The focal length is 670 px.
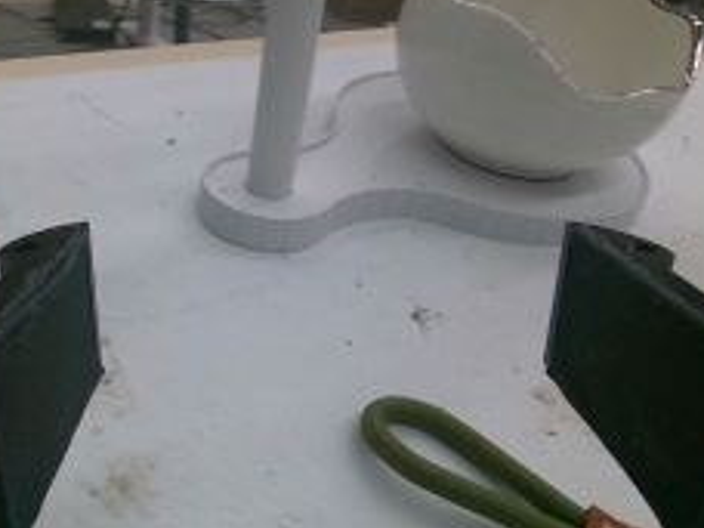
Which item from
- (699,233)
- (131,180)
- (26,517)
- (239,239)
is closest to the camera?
(26,517)

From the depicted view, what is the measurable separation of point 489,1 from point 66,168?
22.7 centimetres

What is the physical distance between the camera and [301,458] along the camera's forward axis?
0.19 metres

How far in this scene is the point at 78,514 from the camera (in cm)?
16.1

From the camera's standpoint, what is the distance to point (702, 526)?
3.28 inches

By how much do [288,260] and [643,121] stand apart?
16.4cm

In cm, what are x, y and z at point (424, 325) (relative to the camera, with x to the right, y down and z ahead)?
(2.6, 2.3, 25.3)

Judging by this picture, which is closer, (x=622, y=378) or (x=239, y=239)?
(x=622, y=378)

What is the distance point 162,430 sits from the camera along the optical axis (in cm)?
18.7

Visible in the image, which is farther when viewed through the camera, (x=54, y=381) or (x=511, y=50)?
(x=511, y=50)

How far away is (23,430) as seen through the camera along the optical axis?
0.241 feet

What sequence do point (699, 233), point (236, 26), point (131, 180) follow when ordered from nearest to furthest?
1. point (131, 180)
2. point (699, 233)
3. point (236, 26)

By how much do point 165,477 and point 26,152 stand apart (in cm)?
18.4

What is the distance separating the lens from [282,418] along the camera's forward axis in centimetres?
20.1

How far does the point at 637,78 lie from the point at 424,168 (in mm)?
117

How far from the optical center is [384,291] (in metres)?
0.26

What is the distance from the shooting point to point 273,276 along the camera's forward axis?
0.26 metres

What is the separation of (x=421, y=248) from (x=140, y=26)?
5.954 ft

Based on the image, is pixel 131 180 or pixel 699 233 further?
pixel 699 233

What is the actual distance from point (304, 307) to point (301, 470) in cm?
7.1

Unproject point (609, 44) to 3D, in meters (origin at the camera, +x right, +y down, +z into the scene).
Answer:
(0.129, -0.112, 0.358)

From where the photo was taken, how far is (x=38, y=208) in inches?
10.10

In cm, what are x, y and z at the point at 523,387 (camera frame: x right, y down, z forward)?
(5.7, 4.2, 23.7)
